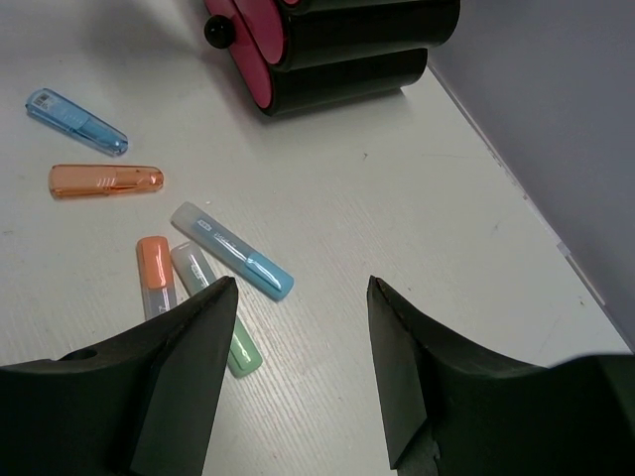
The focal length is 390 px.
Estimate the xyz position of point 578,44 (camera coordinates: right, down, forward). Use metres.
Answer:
(0.263, -0.201, 0.387)

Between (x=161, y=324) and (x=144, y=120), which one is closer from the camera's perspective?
(x=161, y=324)

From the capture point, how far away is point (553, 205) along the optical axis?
18.93 inches

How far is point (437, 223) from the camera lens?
16.67 inches

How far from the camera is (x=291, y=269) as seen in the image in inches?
13.89

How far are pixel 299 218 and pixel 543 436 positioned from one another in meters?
0.338

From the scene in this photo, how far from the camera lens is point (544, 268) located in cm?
44.9

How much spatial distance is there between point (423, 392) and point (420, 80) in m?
0.501

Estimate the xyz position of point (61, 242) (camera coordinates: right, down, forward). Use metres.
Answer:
(-0.202, -0.001, 0.303)

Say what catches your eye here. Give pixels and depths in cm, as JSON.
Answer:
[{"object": "cabinet", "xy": [347, 40], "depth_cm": 32.5}]

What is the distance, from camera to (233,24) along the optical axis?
0.368m

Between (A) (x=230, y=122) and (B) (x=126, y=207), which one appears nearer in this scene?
(B) (x=126, y=207)

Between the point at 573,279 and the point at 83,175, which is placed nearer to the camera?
the point at 83,175

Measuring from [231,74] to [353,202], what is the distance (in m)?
0.189

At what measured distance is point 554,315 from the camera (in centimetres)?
42.8

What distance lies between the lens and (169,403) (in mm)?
83

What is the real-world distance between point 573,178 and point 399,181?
0.208 metres

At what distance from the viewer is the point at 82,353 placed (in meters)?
0.078
